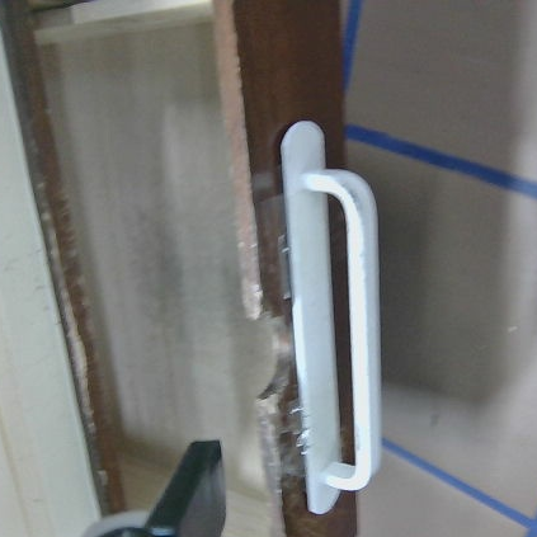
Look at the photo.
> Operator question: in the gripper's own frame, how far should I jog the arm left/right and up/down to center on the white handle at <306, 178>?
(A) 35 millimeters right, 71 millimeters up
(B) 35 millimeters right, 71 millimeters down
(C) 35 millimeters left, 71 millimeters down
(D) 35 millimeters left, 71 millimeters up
D
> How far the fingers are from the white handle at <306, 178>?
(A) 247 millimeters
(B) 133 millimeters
B
